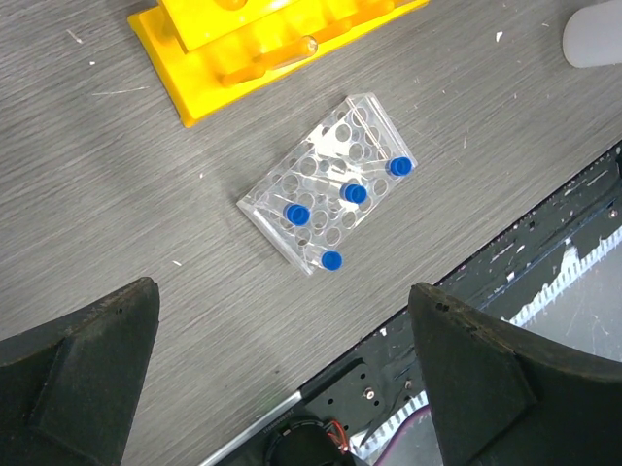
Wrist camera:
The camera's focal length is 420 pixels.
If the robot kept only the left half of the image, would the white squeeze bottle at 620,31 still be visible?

no

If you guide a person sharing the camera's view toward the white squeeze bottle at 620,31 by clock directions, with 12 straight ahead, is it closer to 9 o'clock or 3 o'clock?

3 o'clock

